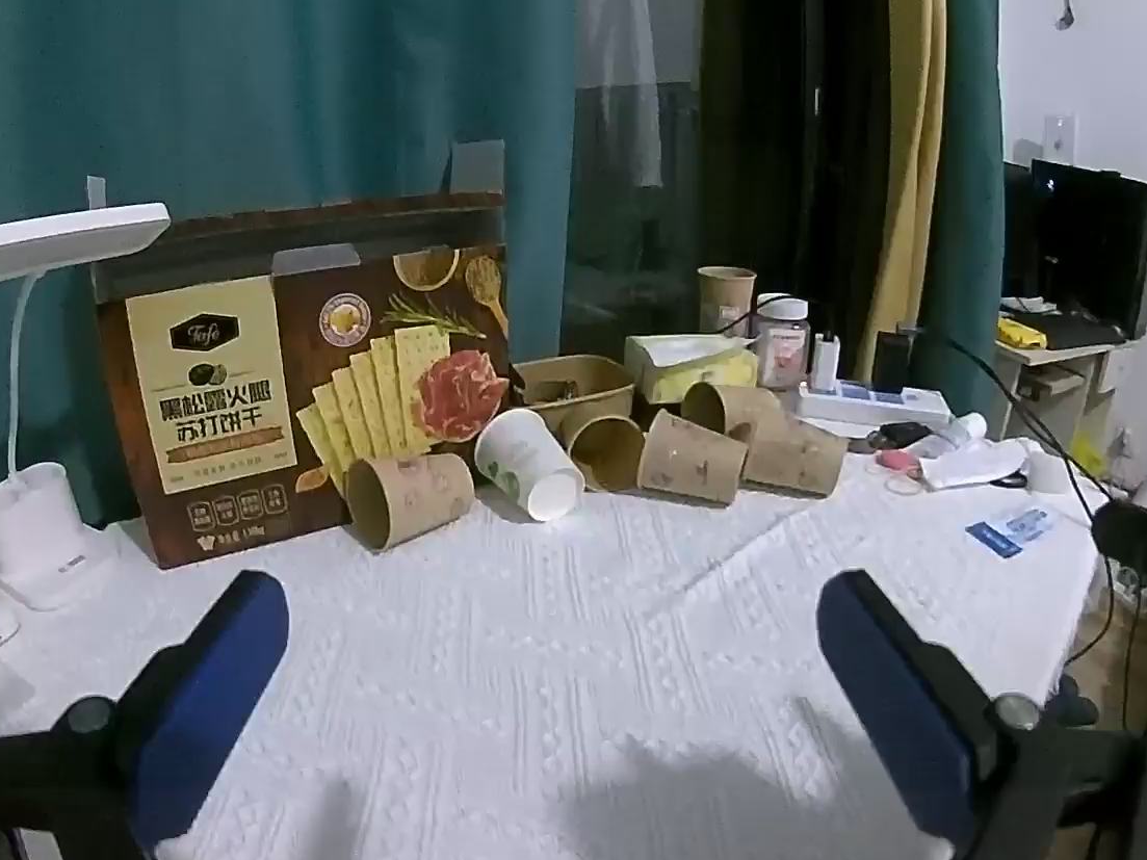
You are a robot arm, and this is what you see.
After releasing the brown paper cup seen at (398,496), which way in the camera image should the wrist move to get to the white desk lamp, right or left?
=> left
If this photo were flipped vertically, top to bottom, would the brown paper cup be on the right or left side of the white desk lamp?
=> right
